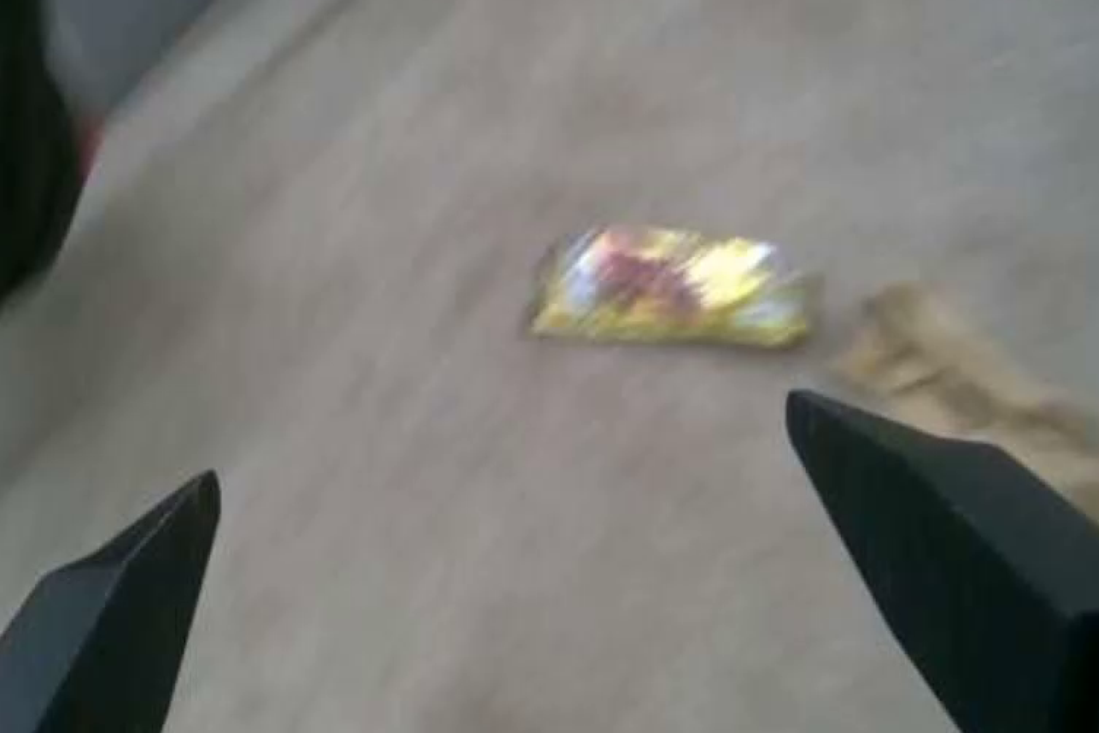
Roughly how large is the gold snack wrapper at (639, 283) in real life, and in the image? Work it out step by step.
True size ≈ 19.7 cm
Endpoints: (540, 280), (818, 291)
Apparent size = √((818 − 540)² + (291 − 280)²) = 278 px
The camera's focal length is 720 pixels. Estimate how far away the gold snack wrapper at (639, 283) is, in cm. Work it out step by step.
Depth = focal length × true size ÷ apparent size = 720 × 19.7 ÷ 278 = 51.0 cm
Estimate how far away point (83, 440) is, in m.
0.565
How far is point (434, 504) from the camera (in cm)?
47.3
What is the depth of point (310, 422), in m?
0.530
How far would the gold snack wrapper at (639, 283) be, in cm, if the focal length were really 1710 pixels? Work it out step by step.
Depth = focal length × true size ÷ apparent size = 1710 × 19.7 ÷ 278 = 121.2 cm
